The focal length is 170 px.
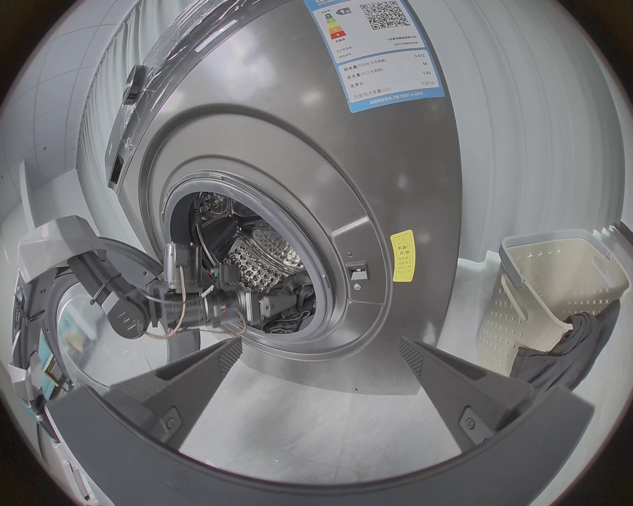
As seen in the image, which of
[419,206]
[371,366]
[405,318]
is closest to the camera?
[419,206]

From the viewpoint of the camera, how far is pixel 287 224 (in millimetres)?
167

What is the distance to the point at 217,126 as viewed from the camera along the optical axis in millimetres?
125

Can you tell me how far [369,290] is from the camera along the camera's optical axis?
18.3cm

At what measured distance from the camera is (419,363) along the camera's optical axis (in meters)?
0.074

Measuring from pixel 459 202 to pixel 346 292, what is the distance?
147 mm

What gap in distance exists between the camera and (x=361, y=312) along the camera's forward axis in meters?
0.207

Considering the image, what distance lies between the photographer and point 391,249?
0.145m

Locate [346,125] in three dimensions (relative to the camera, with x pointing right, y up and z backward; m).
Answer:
(0.020, 0.089, -0.102)

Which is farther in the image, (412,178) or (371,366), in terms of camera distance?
(371,366)

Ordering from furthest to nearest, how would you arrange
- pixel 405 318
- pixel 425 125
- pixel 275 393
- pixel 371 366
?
pixel 275 393, pixel 371 366, pixel 405 318, pixel 425 125

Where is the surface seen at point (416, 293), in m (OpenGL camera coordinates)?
(0.105, -0.044, -0.162)

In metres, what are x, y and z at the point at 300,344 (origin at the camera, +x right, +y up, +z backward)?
(-0.032, -0.180, -0.306)

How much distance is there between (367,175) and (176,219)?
0.300 metres

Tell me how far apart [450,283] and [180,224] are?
16.04 inches

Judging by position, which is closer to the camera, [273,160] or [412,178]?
[412,178]

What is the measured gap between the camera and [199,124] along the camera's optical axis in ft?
0.415

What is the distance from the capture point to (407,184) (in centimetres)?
11.2

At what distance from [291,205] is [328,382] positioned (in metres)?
0.472

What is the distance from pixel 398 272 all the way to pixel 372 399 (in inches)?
18.60

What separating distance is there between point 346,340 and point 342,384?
0.816 feet

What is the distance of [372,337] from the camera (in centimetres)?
22.5

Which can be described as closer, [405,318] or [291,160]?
[291,160]
